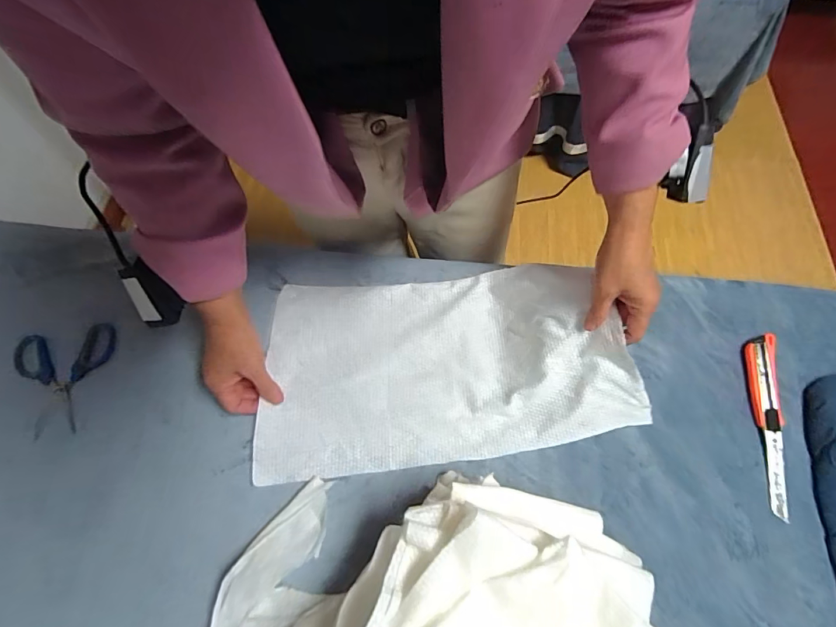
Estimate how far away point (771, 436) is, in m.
0.518
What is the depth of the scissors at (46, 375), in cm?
53.4
